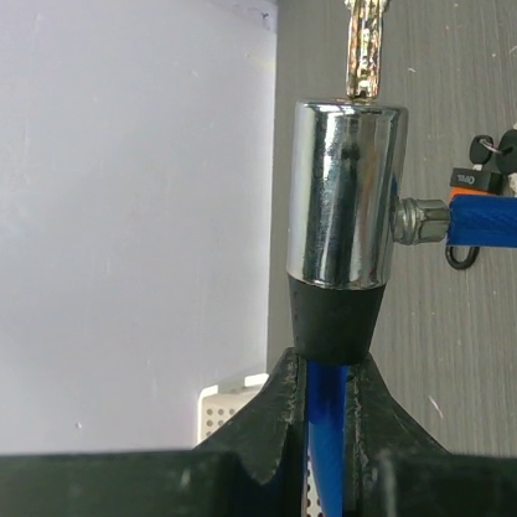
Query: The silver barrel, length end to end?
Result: About 38 millimeters.
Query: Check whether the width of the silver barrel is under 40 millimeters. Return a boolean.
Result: True
